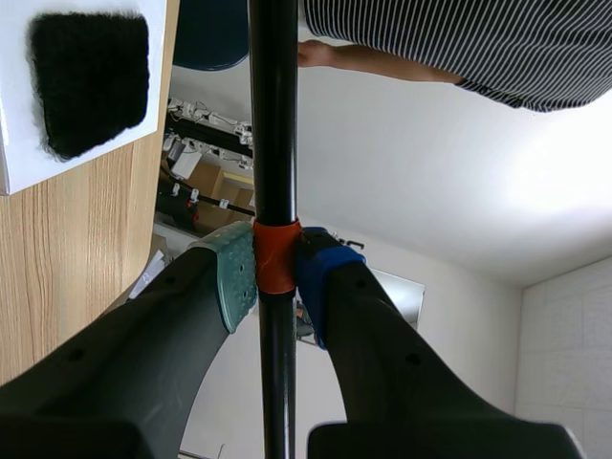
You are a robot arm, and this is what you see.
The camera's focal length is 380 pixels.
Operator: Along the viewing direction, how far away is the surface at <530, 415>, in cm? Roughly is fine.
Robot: That's 216 cm.
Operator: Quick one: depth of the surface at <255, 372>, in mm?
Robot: It's roughly 2365 mm from the lens.
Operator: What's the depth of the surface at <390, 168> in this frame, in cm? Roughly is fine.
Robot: Approximately 189 cm.
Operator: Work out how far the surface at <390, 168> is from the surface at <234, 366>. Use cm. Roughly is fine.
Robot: Straight line: 155 cm.
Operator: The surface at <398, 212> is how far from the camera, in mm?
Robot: The depth is 2237 mm.
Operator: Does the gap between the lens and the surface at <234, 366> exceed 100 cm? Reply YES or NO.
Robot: YES
